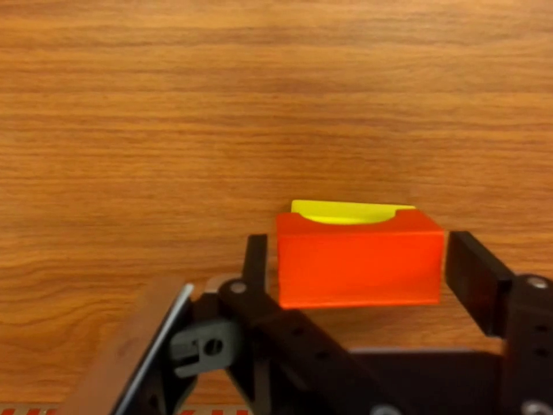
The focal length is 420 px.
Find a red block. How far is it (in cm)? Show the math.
Location: (360, 268)
Endpoints: (278, 260), (441, 256)
Span in pixels = √((441 - 278)² + (260 - 256)²) = 163 px
True span ≈ 6.0 cm
Depth = focal length · true span / span in pixels = 420 · 6.0 / 163 = 15.5 cm
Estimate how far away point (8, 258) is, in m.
0.221
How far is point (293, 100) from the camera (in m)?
0.200
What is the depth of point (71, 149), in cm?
20.5
